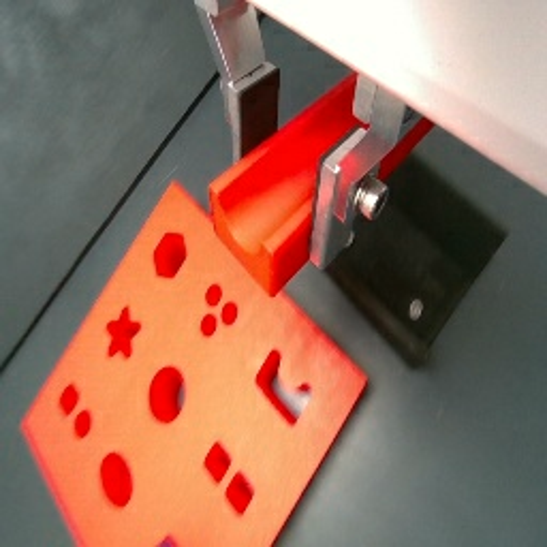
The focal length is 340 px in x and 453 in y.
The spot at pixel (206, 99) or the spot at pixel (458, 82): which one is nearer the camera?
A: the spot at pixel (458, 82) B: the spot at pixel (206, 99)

A

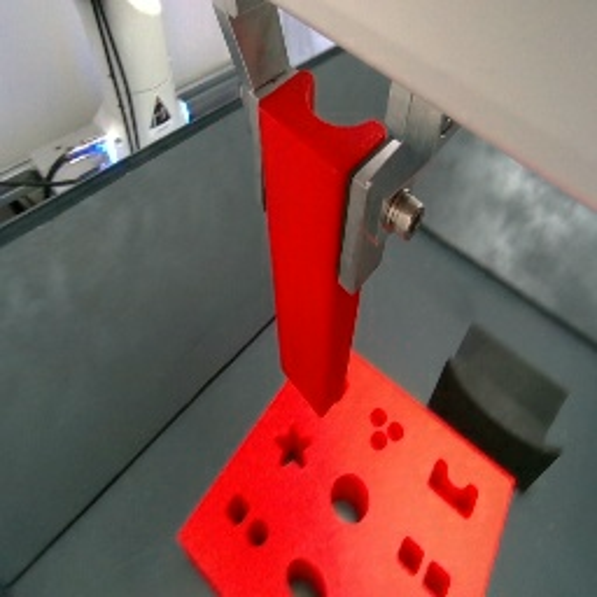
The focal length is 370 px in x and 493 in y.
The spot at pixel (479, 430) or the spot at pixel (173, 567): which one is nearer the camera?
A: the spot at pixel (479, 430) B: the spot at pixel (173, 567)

B

